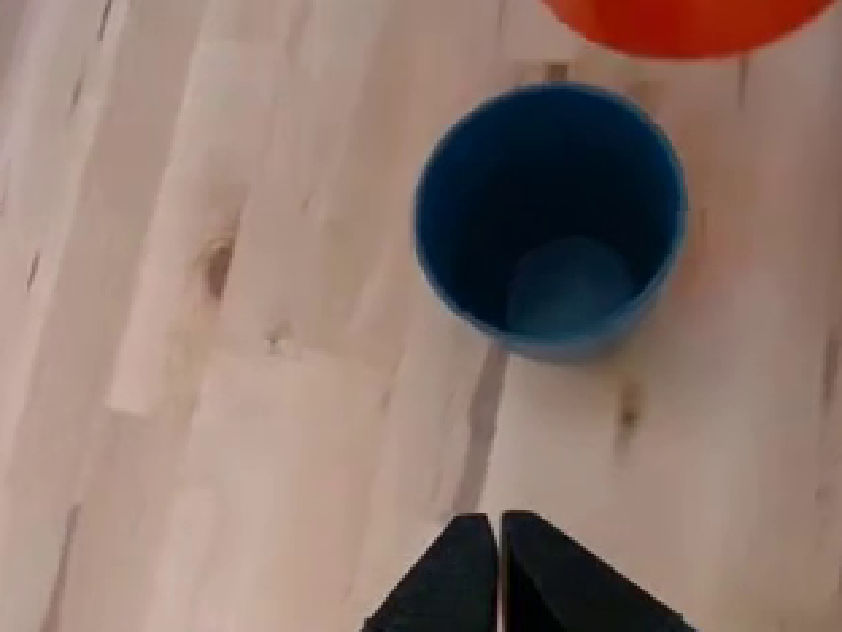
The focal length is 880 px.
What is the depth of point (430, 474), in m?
0.35
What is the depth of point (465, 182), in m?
0.28
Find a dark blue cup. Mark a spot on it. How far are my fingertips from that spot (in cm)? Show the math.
Where the fingertips would meet: pixel (501, 557), depth ≈ 11.0 cm
Dark blue cup: pixel (554, 201), depth ≈ 32.0 cm
Forward = object depth − fingertip depth = 32.0 − 11.0 = 21.0 cm
Right of the fingertips ≈ 3.9 cm
Down from the fingertips ≈ -9.3 cm
Distance = √(forward² + right² + down²) = √(21.0² + 3.9² + (-9.3)²) = 23.3 cm
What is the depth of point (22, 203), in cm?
42.1
